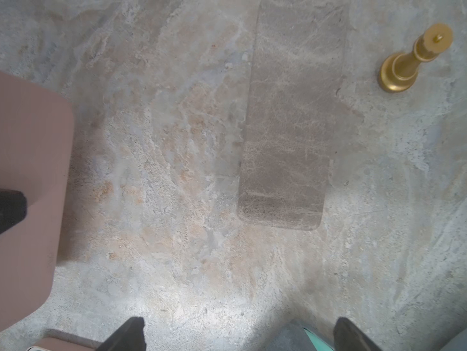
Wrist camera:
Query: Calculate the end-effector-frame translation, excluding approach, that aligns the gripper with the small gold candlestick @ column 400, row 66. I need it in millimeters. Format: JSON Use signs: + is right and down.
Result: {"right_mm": 126, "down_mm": -101}
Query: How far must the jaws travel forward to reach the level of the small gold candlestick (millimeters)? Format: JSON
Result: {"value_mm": 134}
